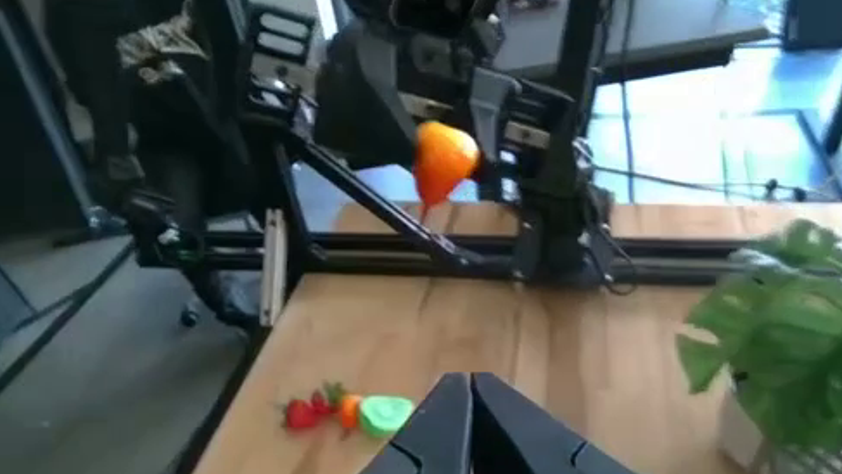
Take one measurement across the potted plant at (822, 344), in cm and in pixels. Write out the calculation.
True span ≈ 15.1 cm
Edges: (818, 446), (827, 229)
Span in pixels = sqrt((827 - 818)^2 + (446 - 229)^2) = 217 px
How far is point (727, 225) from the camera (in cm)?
75.7
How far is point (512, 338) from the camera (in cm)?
65.9
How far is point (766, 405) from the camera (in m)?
0.365
